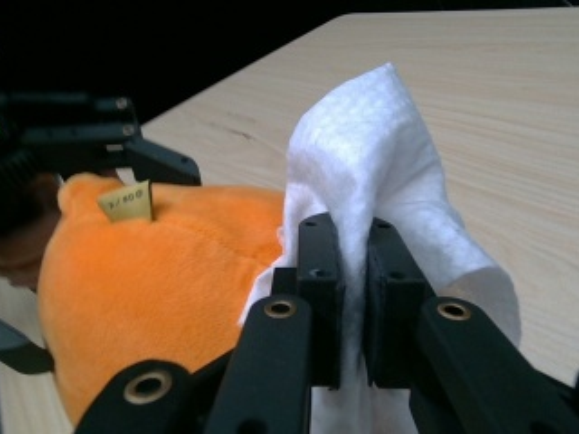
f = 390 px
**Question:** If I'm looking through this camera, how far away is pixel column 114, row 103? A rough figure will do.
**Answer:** 19 centimetres

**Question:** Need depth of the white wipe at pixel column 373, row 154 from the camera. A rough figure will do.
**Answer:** 8 centimetres

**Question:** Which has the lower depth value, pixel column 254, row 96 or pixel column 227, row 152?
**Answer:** pixel column 227, row 152

